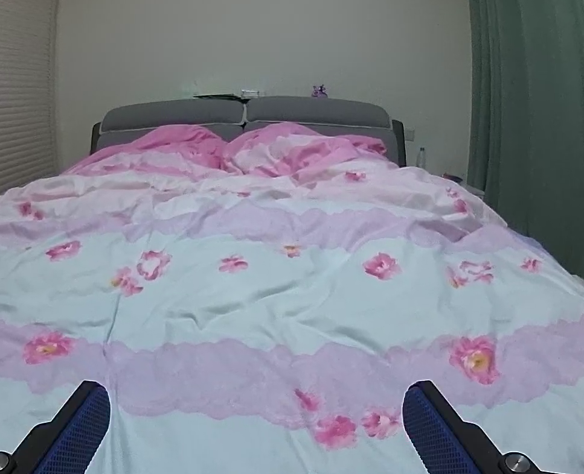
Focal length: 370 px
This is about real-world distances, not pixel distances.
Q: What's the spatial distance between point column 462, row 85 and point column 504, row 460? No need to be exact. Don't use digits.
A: Two hundred seventy-three centimetres
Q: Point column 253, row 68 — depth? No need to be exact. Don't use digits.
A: Two hundred twenty-six centimetres
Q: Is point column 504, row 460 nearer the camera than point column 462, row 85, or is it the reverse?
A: Point column 504, row 460
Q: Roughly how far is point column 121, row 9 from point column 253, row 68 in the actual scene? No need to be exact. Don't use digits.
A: One hundred six centimetres
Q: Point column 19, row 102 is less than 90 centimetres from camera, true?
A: No
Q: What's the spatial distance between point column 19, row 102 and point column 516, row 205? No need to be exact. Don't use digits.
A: Three hundred three centimetres
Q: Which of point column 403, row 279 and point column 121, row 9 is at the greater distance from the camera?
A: Point column 121, row 9
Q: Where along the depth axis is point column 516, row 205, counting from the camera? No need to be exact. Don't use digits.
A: One hundred eighty-nine centimetres
